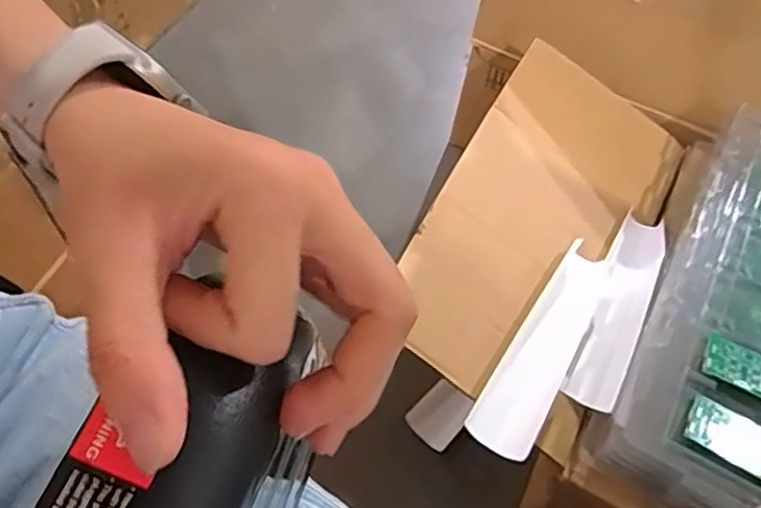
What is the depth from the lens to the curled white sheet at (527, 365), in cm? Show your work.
Edges: (586, 259), (491, 451)
True size parallel to the image plane ≈ 21.3 cm
Size in pixels = √((586 − 491)² + (451 − 259)²) = 214 px
Focal length ≈ 670 px
Distance = focal length × true size ÷ size in pixels = 670 × 21.3 ÷ 214 = 66.7 cm
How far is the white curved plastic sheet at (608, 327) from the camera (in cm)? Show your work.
Edges: (648, 225), (585, 407)
True size parallel to the image plane ≈ 20.5 cm
Size in pixels = √((648 − 585)² + (407 − 225)²) = 193 px
Distance = focal length × true size ÷ size in pixels = 670 × 20.5 ÷ 193 = 71.2 cm
